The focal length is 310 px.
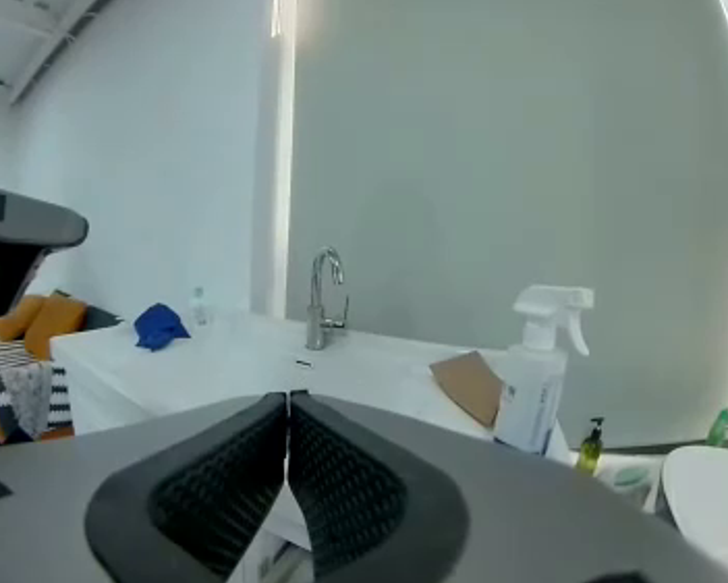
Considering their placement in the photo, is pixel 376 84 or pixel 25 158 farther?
pixel 25 158

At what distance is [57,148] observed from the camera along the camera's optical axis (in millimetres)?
1427

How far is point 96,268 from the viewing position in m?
1.270

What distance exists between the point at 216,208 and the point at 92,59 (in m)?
1.819

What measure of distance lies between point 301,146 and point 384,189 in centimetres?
34.7

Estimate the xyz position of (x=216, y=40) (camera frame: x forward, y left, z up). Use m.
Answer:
(0.868, 0.534, 0.973)

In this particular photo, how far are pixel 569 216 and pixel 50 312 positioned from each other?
237.4 cm

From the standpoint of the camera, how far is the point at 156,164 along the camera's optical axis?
1029mm

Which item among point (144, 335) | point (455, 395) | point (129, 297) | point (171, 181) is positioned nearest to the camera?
point (455, 395)

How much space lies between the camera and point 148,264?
1092mm

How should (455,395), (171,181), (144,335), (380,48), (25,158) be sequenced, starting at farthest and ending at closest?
(25,158)
(171,181)
(380,48)
(144,335)
(455,395)

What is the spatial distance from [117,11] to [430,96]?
2.134 meters

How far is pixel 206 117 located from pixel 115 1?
1.664 m

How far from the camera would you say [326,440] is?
9.0 centimetres

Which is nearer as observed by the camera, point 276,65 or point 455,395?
point 455,395

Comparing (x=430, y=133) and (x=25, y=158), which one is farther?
(x=25, y=158)

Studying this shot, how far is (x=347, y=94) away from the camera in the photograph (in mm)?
910

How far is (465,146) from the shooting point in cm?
83.1

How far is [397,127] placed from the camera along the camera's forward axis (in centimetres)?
88.0

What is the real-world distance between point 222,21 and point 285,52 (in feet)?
1.027

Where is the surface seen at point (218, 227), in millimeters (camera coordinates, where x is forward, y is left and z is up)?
(935, 478, 207)

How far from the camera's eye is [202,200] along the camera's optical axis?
3.116 ft

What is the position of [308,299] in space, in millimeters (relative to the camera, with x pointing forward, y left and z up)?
(1046, 187, -31)
